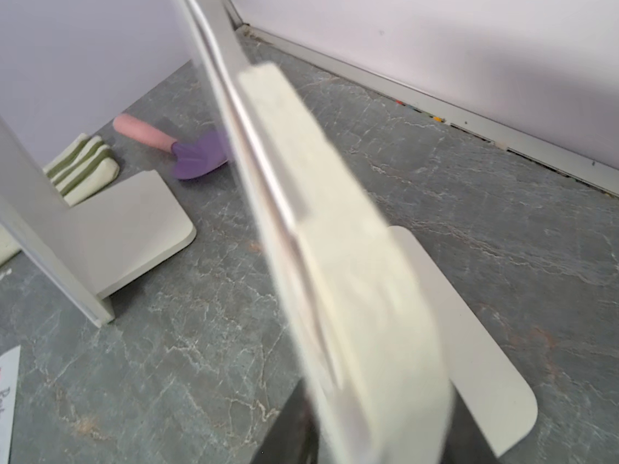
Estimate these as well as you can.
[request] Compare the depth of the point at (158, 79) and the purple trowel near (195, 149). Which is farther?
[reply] the point at (158, 79)
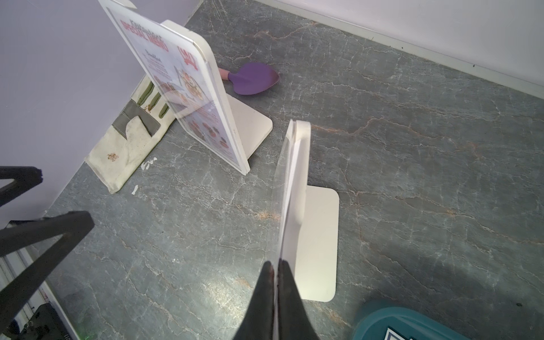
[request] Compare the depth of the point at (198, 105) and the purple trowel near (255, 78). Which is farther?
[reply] the purple trowel near (255, 78)
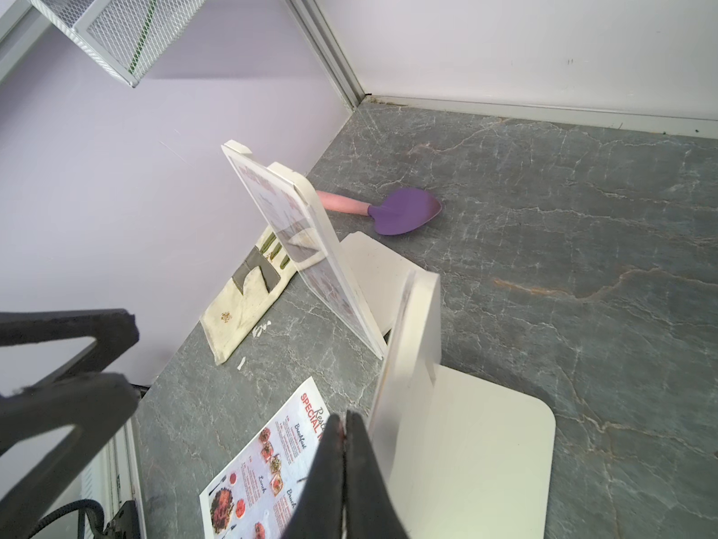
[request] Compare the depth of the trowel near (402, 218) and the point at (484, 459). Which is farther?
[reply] the trowel near (402, 218)
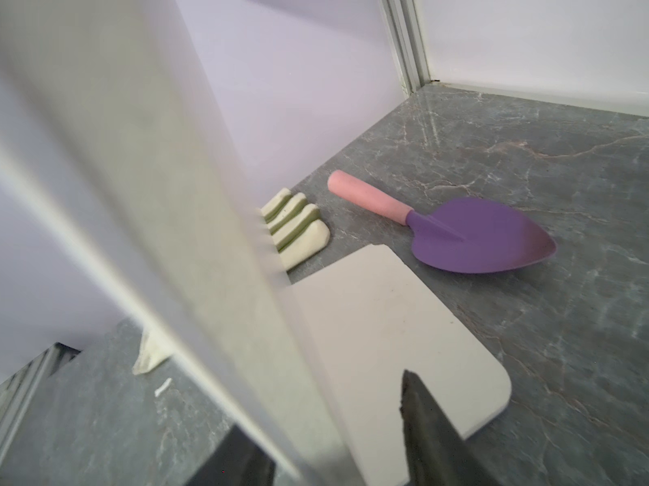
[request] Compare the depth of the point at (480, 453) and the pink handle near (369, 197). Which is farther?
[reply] the pink handle near (369, 197)
